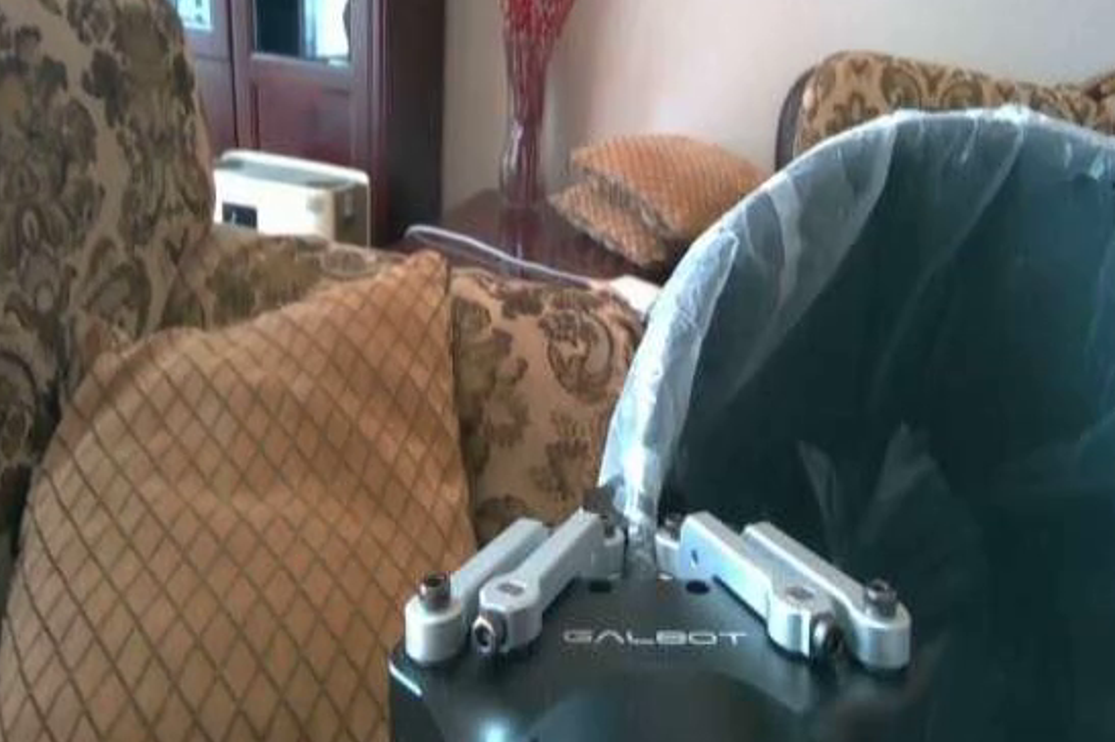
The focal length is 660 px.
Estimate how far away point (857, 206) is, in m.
0.23
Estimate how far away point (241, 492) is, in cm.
62.8
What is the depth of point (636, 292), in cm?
137.6
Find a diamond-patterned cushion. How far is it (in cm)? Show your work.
Location: (249, 492)
Edge pixels: (27, 509), (467, 509)
Size in the image = 467 - 27 = 440 px
True size ≈ 40.7 cm
Distance from the camera = focal length · true size / size in the image = 660 · 40.7 / 440 = 61.1 cm
